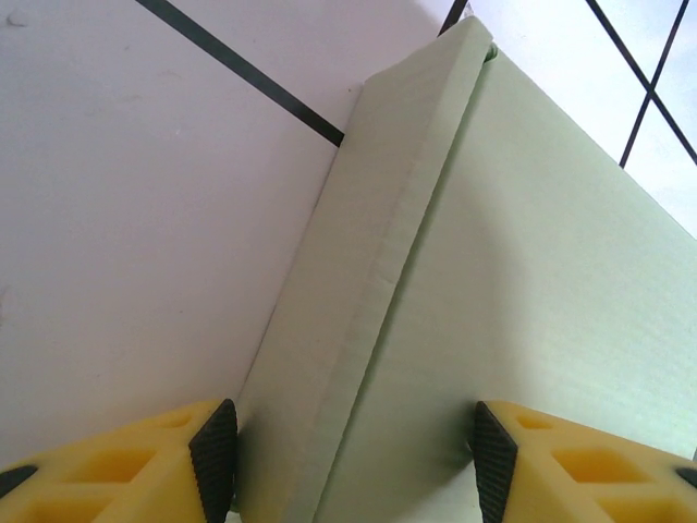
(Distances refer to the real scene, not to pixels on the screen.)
Estimate the distance that separates the spot at pixel <637, 415> and the spot at pixel <668, 49>. No need to be exact.
=> 154 millimetres
What depth does the camera see the spot at pixel <432, 473> at? No need to be exact.
=> 91 millimetres
Out of the spot at pixel <66, 460> and the spot at pixel <668, 49>, which is closer in?
=> the spot at pixel <66, 460>
